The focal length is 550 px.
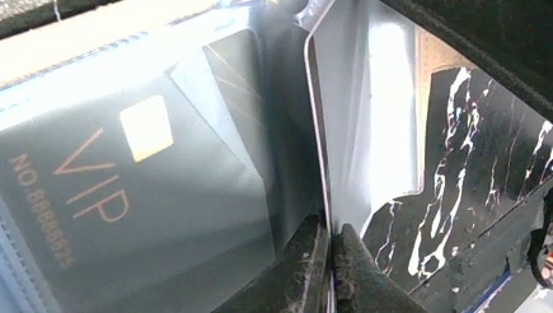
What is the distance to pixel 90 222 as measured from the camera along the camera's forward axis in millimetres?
116

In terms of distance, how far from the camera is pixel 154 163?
4.79 inches

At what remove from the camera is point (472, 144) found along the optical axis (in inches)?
10.04

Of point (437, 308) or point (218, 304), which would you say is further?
point (437, 308)

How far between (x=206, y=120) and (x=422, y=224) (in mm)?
149

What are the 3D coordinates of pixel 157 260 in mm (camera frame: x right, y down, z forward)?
(-27, 24, 131)

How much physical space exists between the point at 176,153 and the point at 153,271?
0.03 meters

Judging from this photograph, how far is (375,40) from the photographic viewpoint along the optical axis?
6.36 inches

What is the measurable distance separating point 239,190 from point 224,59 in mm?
34

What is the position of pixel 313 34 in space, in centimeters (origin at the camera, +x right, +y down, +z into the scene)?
(0.9, -2.9, 13.3)

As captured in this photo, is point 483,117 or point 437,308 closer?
point 483,117

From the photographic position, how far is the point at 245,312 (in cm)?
8.4

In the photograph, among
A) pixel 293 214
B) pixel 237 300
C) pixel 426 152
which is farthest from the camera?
pixel 426 152

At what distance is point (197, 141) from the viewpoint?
0.13m

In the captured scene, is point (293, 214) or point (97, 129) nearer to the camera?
point (97, 129)

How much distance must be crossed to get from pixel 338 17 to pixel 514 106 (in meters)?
0.17

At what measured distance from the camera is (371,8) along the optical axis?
15.4 cm

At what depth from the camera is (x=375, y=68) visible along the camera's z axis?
0.17 meters

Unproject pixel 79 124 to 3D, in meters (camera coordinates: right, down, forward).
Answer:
(-0.037, -0.006, 0.108)

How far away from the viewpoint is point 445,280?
0.29 metres

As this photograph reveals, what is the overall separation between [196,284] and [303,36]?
67 millimetres

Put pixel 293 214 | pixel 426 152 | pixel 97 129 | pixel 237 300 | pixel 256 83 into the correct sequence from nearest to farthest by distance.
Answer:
pixel 237 300 < pixel 97 129 < pixel 256 83 < pixel 293 214 < pixel 426 152

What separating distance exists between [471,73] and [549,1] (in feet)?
0.36
